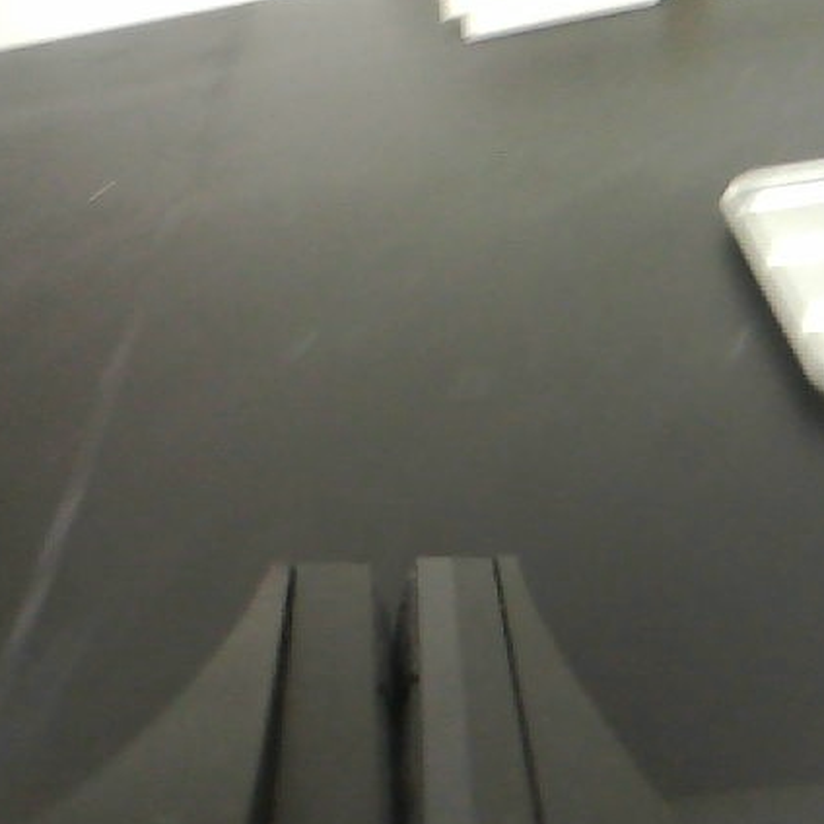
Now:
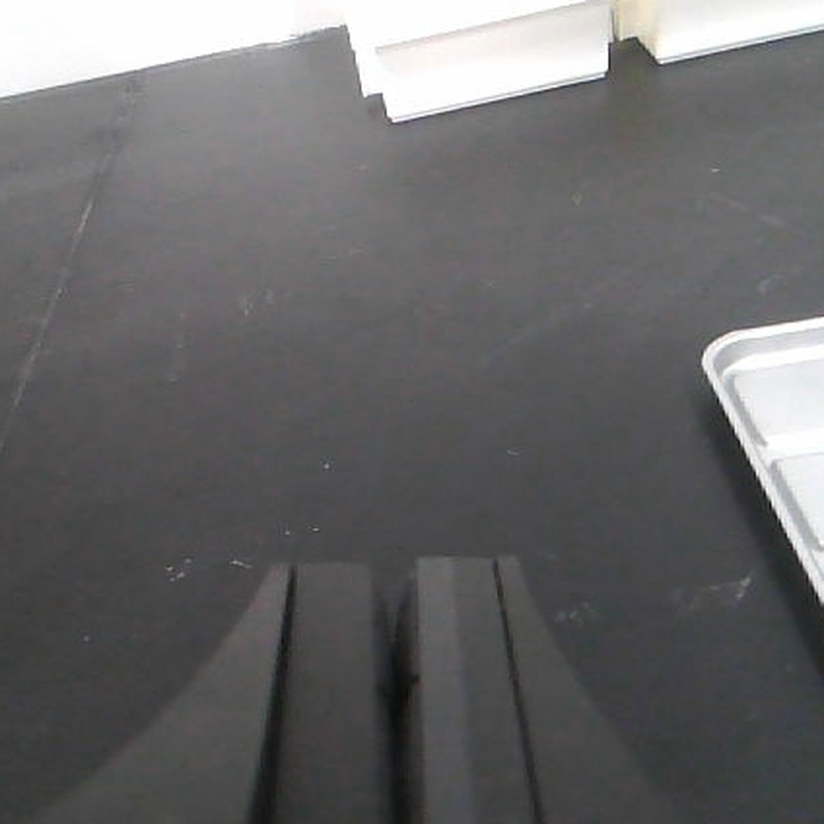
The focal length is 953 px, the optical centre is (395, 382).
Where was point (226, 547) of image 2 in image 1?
[332, 327]
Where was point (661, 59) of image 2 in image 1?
out of view
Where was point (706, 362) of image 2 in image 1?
[723, 204]
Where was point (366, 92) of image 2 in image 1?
[450, 15]
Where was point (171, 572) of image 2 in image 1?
[291, 342]
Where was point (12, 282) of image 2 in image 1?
[147, 162]
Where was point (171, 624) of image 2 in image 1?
[292, 373]
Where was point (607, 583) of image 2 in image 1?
[626, 343]
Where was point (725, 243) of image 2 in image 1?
[749, 125]
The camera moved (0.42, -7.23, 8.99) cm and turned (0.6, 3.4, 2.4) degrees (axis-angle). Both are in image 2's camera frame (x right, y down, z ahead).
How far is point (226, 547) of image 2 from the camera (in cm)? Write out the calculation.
Match in image 1: (332, 327)
Lens distortion: small
Corrected for the turn = (332, 327) rotated by (-0.6, -3.4, -2.4) degrees = (273, 341)
Disparity in y = 341 - 547 = -206 px
Pixels from centre = 341 - 382 = -41 px
Depth = (focal length × move down - pixels from centre × move ahead) / disparity = (953 × (-7.23) - (-41) × 8.99) / (-206) = (-6890.19 - (-368.59)) / (-206) = -6521.6 / (-206) = 31.7 cm
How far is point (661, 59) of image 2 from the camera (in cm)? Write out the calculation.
Match in image 1: out of view, so can't triangulate
Estimated depth ≈ 55.9 cm
